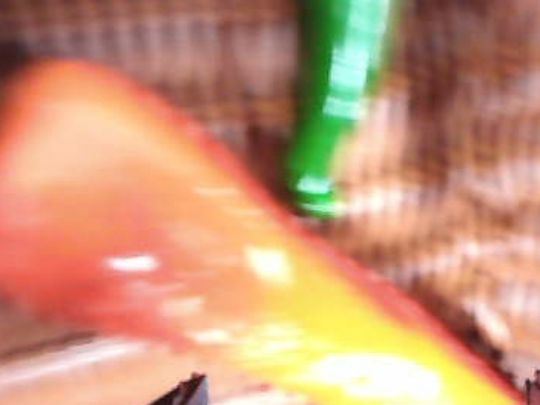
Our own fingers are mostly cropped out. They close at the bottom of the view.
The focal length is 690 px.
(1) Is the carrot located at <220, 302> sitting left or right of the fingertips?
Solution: Going by the photo, left.
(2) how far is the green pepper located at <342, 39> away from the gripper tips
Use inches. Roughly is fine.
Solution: Something like 3in.
